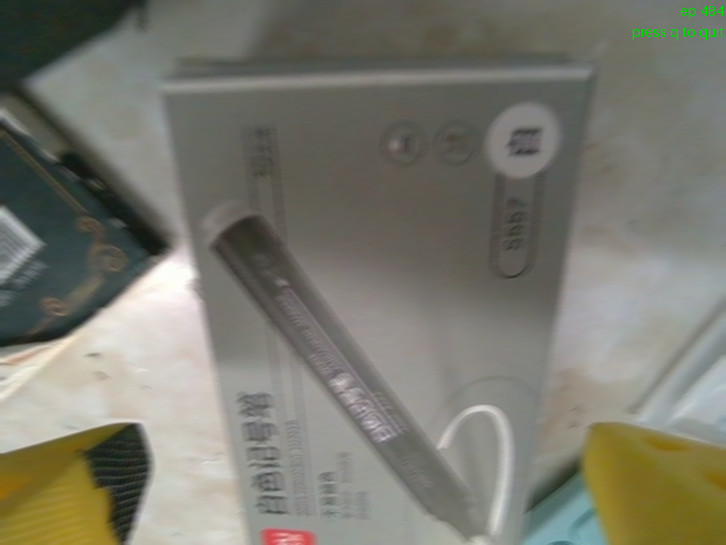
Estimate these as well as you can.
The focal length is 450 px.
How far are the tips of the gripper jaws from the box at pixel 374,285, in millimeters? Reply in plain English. The gap is 34 mm.
